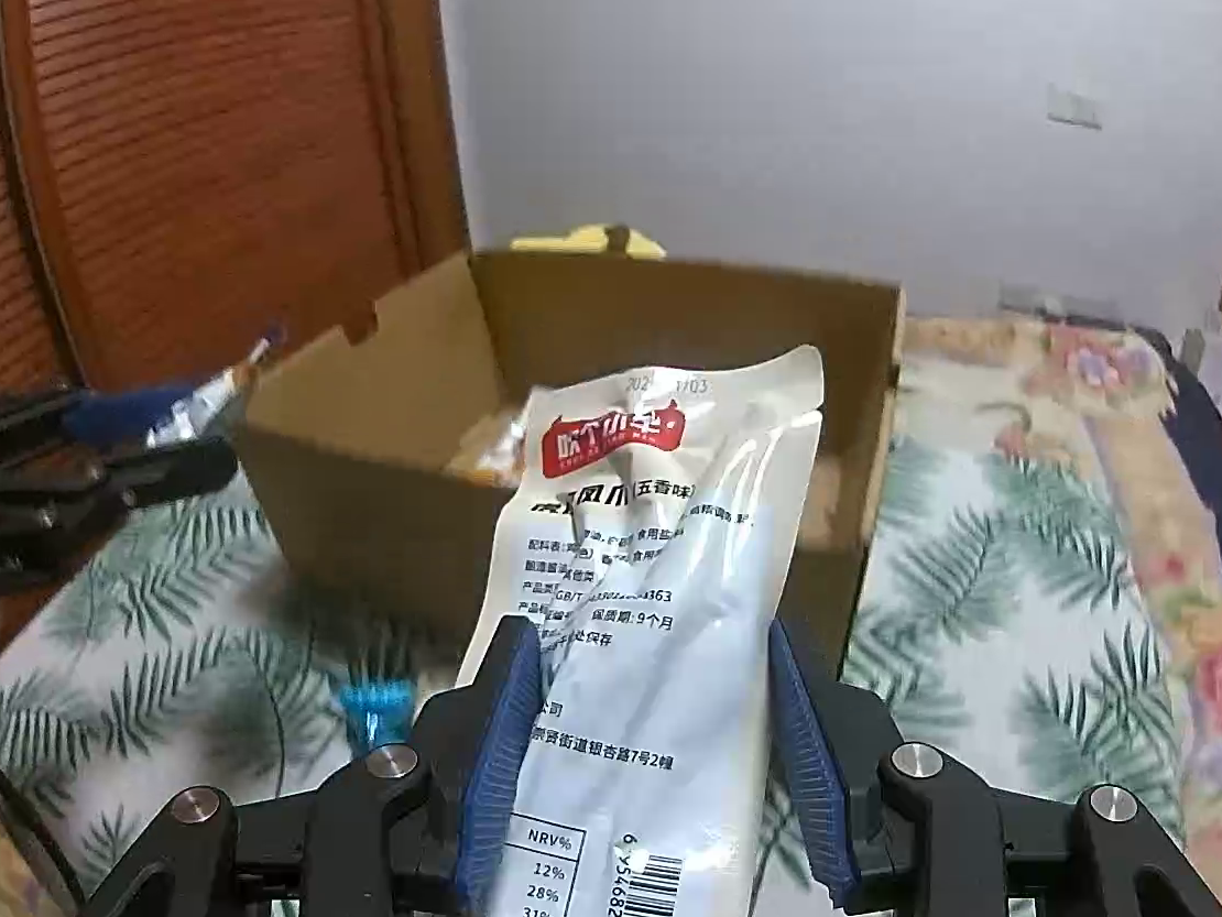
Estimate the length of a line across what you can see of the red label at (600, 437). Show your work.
Actual span ≈ 3.5 cm
Edge pixels: (542, 451), (684, 418)
Apparent span = √((684 - 542)² + (451 - 418)²) = 146 px
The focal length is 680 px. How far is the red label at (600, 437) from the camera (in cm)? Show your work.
Distance from the camera = focal length · actual span / apparent span = 680 · 3.5 / 146 = 16.3 cm
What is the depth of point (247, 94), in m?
0.791
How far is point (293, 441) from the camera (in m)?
0.272
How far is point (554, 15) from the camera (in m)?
1.795
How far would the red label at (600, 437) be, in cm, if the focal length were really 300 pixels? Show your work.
Distance from the camera = focal length · actual span / apparent span = 300 · 3.5 / 146 = 7.2 cm
